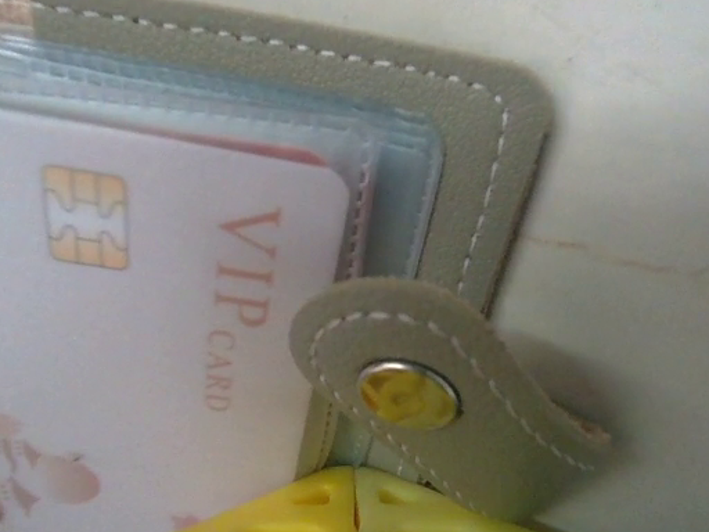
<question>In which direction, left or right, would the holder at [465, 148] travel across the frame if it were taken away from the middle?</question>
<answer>Right</answer>
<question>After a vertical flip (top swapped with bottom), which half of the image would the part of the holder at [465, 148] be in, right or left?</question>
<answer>Right</answer>
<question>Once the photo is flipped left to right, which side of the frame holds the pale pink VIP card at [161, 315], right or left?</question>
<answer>Right</answer>
